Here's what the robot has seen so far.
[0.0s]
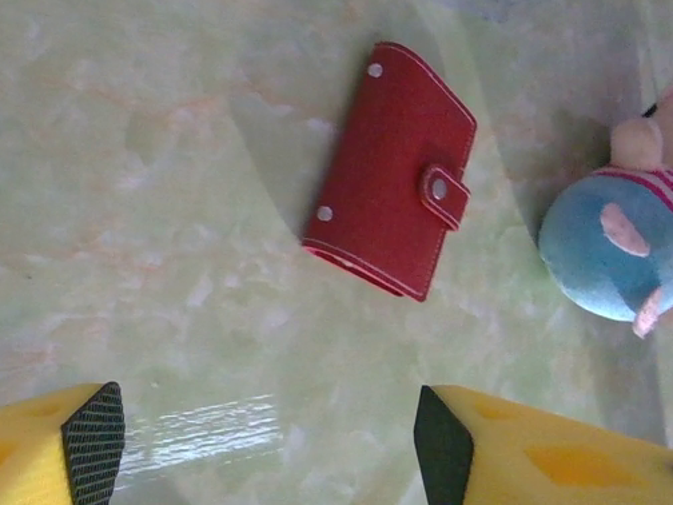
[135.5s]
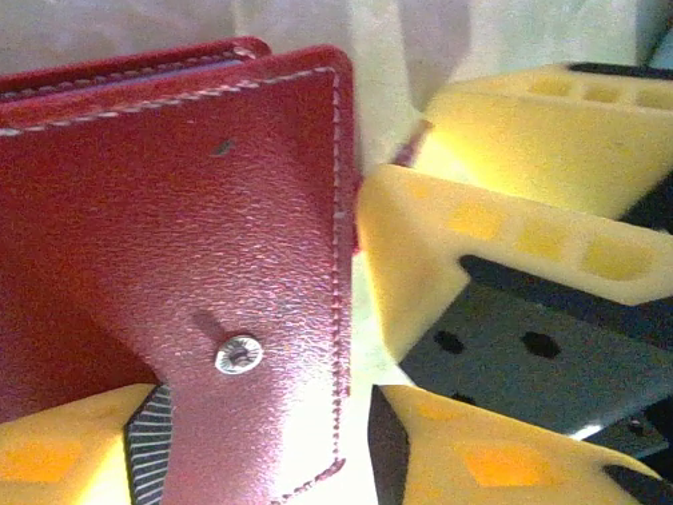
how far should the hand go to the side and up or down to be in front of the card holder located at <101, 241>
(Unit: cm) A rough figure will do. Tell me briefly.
Just 2 cm to the left and 3 cm up.
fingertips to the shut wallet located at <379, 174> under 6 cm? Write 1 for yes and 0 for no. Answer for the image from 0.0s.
0
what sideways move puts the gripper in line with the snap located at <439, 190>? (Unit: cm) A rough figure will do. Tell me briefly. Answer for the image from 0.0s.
I'd say 8 cm to the right.
